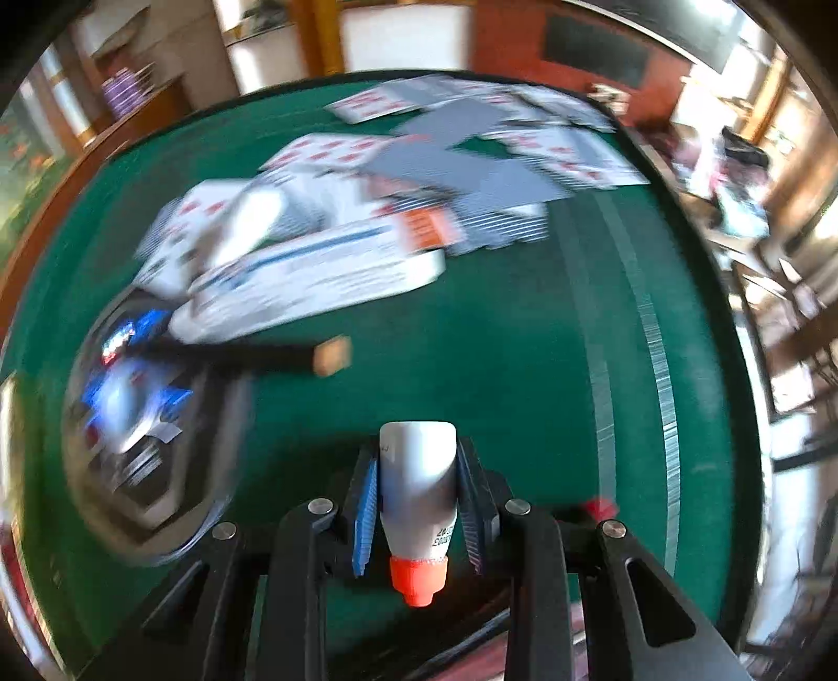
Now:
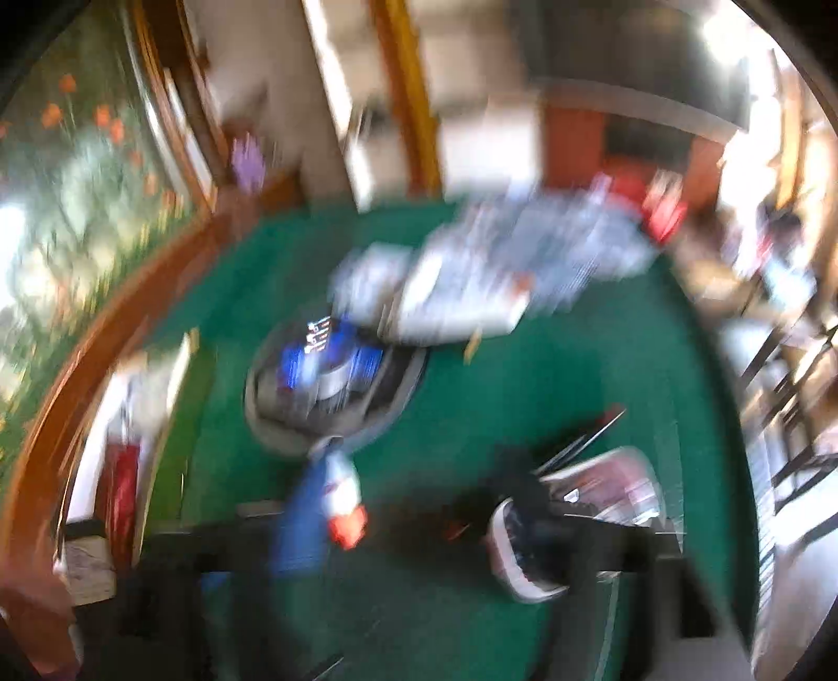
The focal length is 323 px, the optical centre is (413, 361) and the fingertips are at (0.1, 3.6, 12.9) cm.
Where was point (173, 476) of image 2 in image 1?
[52, 592]
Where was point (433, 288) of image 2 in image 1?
[265, 250]
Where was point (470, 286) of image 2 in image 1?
[332, 239]
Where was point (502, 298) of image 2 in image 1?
[391, 254]
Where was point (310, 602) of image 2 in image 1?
out of view
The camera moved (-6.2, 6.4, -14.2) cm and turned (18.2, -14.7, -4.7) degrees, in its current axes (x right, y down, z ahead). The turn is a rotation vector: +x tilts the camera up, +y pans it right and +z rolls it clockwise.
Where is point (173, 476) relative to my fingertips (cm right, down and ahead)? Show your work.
In image 1: (52, 592)
Lens distortion: too large to triangulate
Depth ≈ 23.4 cm
Right of the camera ≈ -23.4 cm
Down from the camera ≈ 11.2 cm
From the fingertips = (right, down, depth) − fingertips = (-23.4, 11.2, 23.4) − (0.1, 3.6, 12.9) = (-23.5, 7.6, 10.5) cm
Would the fingertips close on that exact spot? no
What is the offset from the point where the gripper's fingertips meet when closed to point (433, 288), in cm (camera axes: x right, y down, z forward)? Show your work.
In image 1: (265, 250)
Lens distortion: too large to triangulate
Depth ≈ 33.1 cm
Right of the camera ≈ 2.1 cm
Down from the camera ≈ -7.7 cm
From the fingertips = (right, down, depth) − fingertips = (2.1, -7.7, 33.1) − (0.1, 3.6, 12.9) = (2.0, -11.3, 20.2) cm
Would the fingertips close on that exact spot? no
